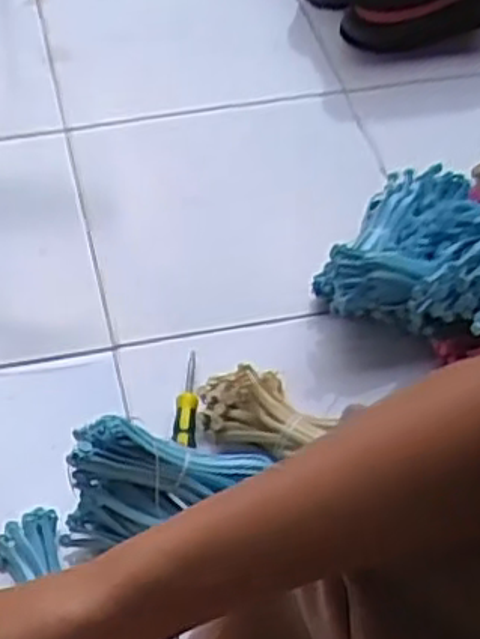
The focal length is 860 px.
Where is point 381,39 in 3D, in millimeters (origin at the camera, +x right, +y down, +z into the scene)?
(181, -359, 1266)

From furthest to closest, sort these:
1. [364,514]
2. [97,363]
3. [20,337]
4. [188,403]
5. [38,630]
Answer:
[20,337], [97,363], [188,403], [364,514], [38,630]

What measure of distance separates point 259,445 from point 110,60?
0.788 meters

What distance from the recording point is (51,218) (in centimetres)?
172.3

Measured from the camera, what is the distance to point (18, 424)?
3.257 ft

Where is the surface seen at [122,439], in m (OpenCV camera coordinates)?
(-0.105, 0.108, 0.761)

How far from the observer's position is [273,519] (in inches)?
12.82

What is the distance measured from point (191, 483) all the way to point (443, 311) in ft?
1.007

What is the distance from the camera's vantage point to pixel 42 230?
1.748 meters

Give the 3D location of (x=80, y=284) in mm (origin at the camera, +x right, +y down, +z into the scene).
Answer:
(-345, -70, 1879)

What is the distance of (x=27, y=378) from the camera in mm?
962

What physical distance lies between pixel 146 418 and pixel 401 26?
24.90 inches

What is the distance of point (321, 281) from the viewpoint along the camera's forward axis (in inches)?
38.05

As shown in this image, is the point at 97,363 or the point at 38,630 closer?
the point at 38,630

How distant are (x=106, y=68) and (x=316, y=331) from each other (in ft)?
2.025

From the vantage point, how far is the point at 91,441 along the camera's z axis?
2.472ft

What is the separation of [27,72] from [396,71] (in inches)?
20.75

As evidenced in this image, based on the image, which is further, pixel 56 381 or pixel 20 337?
pixel 20 337

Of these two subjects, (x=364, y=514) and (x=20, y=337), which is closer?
(x=364, y=514)

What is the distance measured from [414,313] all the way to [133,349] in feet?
0.989

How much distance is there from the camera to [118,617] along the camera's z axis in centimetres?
29.2

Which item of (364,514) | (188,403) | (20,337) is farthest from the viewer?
(20,337)

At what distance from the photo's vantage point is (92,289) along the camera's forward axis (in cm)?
188.8
